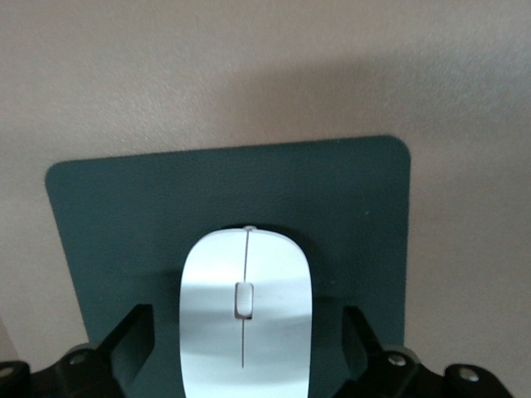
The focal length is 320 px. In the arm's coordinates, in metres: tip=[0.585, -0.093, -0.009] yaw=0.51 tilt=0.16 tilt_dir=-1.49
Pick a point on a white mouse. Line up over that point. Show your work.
White mouse: pixel (246, 312)
Going straight down, the gripper lands at: (247, 324)
Gap right in the image ≈ 0.004 m
Gap up in the image ≈ 0.023 m
Image right, in the arm's axes = (cos(yaw), sin(yaw)) = (cos(0.51), sin(0.51)) = (0.873, 0.488)
Image up, in the arm's axes = (-sin(yaw), cos(yaw)) = (-0.488, 0.873)
Move = gap right * image right + gap up * image up = 0.004 * (0.873, 0.488) + 0.023 * (-0.488, 0.873) = (-0.008, 0.022) m
New position = tip + move = (0.585, -0.093) + (-0.008, 0.022) = (0.577, -0.071) m
Length of the move = sqrt((-0.008)^2 + 0.022^2) = 0.023 m
Already lined up (within 0.02 m)? 0.023 >= 0.02, so no
